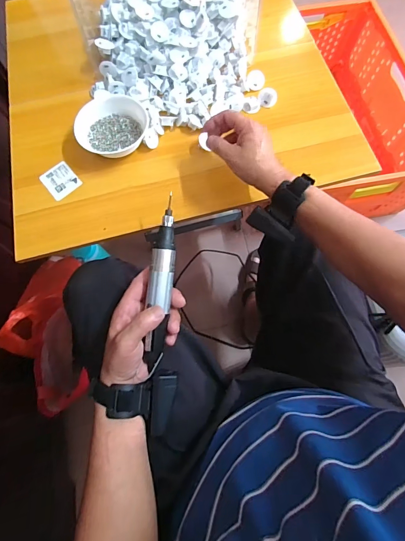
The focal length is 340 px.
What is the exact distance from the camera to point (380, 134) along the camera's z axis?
100.9 cm

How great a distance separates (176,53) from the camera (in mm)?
526

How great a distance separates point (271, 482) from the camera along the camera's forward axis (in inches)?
13.60

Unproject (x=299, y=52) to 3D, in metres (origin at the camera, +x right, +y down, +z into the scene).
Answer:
(0.191, -0.428, 0.585)

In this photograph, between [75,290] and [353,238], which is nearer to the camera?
[353,238]

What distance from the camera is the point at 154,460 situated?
467 mm

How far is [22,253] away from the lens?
510mm

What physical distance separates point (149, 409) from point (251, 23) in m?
0.643

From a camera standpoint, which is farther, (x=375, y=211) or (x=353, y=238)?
(x=375, y=211)

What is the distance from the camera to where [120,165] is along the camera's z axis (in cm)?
53.8

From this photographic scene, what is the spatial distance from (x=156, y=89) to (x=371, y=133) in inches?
32.52

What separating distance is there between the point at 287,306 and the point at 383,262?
0.633 ft

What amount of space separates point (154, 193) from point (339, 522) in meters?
0.433

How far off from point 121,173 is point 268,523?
1.518ft

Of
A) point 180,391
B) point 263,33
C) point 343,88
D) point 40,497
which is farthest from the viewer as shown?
point 343,88

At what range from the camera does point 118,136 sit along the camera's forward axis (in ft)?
1.767

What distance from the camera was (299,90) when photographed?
1.910 feet

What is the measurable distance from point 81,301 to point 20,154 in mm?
279

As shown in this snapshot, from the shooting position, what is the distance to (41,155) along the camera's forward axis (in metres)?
0.551

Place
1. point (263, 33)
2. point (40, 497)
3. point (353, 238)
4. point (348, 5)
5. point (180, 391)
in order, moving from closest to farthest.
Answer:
point (353, 238), point (180, 391), point (263, 33), point (40, 497), point (348, 5)

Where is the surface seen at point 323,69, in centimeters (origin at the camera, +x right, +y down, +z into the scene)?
(22.8, -38.1, 57.1)

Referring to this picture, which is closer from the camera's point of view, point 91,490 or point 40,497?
point 91,490

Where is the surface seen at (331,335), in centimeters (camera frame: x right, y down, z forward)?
(18.8, 8.5, 51.8)
